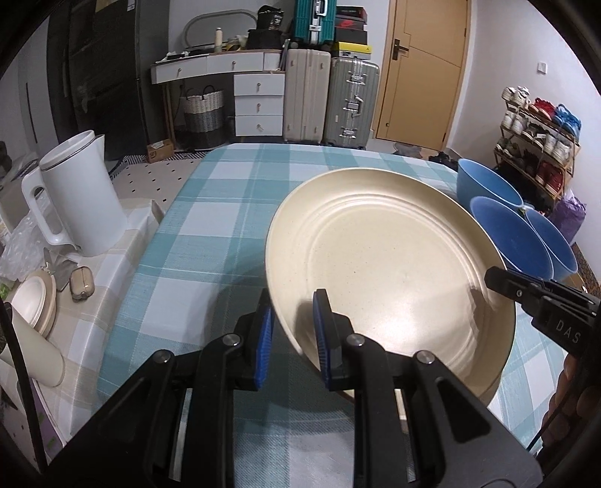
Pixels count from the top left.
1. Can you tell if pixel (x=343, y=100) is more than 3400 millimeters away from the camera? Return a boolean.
false
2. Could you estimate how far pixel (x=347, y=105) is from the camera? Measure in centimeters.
166.8 centimeters
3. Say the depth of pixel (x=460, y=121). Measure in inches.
83.6 inches
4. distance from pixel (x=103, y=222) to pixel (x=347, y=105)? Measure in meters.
1.876 meters
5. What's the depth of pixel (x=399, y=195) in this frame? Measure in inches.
8.7 inches
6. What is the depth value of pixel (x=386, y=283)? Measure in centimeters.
17.1 centimeters
